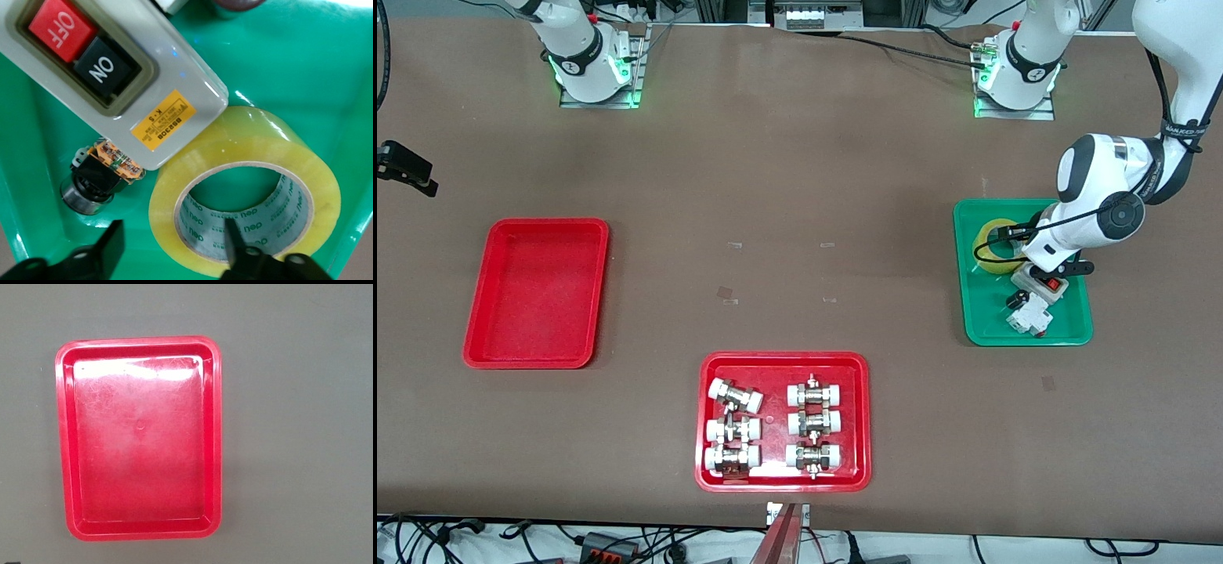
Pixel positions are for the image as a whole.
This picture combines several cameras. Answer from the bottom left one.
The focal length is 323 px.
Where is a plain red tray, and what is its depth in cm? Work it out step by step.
Position in the image: (66, 445)
Edge pixels: (137, 339), (143, 539)
Apparent size = sqrt((143 - 137)**2 + (539 - 339)**2) = 200 px
Physical size ~ 33.3 cm
Depth = focal length * physical size / apparent size = 323 * 33.3 / 200 = 53.8 cm
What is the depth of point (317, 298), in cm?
52.1
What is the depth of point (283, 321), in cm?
52.7
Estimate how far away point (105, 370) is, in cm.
54.1
